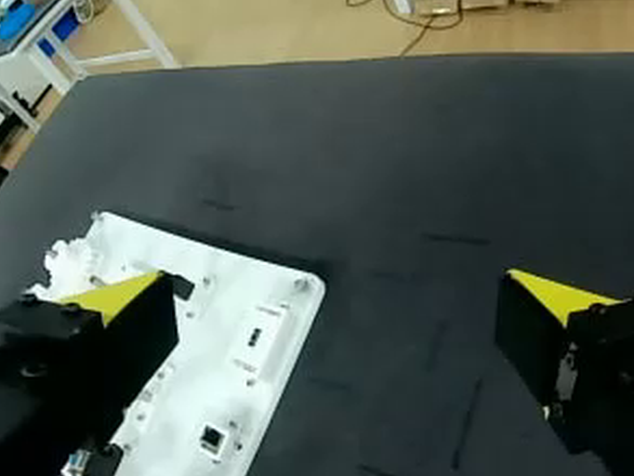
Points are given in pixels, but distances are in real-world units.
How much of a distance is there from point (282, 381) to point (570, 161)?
9.54 inches

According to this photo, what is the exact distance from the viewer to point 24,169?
0.672 meters

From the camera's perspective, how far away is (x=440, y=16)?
1.445m

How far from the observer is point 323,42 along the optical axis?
1659 millimetres

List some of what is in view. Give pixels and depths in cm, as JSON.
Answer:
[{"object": "board", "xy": [241, 362], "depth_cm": 29.4}]

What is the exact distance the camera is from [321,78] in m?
0.437

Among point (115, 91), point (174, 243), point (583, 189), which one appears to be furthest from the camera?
point (115, 91)

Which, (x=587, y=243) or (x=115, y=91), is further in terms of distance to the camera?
(x=115, y=91)

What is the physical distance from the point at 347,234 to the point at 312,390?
0.379 ft

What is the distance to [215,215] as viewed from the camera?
40.7 centimetres

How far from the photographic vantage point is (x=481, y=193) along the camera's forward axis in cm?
29.8

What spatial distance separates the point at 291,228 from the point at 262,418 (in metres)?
0.149

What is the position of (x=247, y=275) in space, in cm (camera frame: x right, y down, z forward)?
(-5.3, 3.0, 34.9)

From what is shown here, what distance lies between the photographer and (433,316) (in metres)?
0.275

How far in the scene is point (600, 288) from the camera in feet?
0.754

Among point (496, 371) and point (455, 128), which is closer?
point (496, 371)

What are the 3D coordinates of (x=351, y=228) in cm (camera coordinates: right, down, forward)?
(2.5, -0.7, 33.6)

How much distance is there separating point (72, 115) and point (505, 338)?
0.772 m
